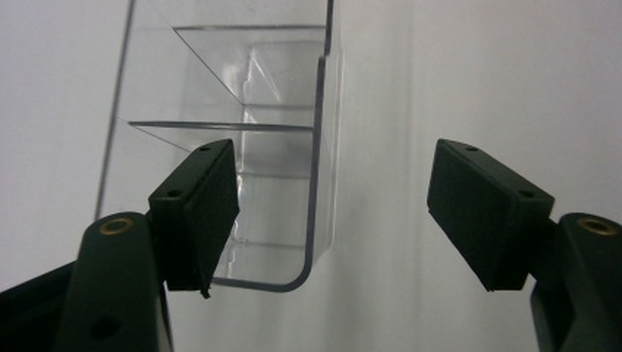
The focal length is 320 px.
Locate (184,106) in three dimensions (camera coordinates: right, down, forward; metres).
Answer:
(-0.082, -0.045, 0.206)

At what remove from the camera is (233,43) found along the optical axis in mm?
207

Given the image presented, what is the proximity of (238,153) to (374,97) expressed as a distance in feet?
0.293

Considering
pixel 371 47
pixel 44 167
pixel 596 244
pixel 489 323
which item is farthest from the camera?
pixel 44 167

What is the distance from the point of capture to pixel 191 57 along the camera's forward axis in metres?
0.210

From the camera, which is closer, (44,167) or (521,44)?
(521,44)

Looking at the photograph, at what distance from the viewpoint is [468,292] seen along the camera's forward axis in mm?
169

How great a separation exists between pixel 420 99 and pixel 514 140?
0.056 meters

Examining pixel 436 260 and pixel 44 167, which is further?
pixel 44 167

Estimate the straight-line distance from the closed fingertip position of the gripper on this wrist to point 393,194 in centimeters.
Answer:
7.9

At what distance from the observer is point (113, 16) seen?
0.729 feet

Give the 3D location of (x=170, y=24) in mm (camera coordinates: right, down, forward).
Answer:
(-96, -104, 215)

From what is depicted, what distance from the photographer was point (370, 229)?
0.181 m

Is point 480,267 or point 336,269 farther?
point 336,269

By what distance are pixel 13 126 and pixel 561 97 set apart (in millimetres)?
350

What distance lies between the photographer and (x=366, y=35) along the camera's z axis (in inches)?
7.70

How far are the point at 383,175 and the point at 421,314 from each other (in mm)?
78

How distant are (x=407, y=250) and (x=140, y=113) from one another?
18.9 cm

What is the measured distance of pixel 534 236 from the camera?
73 mm

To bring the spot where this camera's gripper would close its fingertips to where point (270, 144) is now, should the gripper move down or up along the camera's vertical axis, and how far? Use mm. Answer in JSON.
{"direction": "up", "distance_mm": 21}

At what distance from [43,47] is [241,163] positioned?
6.84 inches

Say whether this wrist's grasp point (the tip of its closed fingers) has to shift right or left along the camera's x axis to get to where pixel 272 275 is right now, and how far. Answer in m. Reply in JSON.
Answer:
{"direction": "left", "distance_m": 0.032}

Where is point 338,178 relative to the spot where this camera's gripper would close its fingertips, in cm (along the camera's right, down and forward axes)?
(0.6, -0.1, 7.5)

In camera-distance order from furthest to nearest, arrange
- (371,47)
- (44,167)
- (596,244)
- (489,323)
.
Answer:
(44,167) > (371,47) > (489,323) > (596,244)

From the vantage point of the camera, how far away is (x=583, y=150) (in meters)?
0.170

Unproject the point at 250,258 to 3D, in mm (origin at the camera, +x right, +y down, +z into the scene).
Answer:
(-36, 49, 188)

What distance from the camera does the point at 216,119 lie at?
202mm
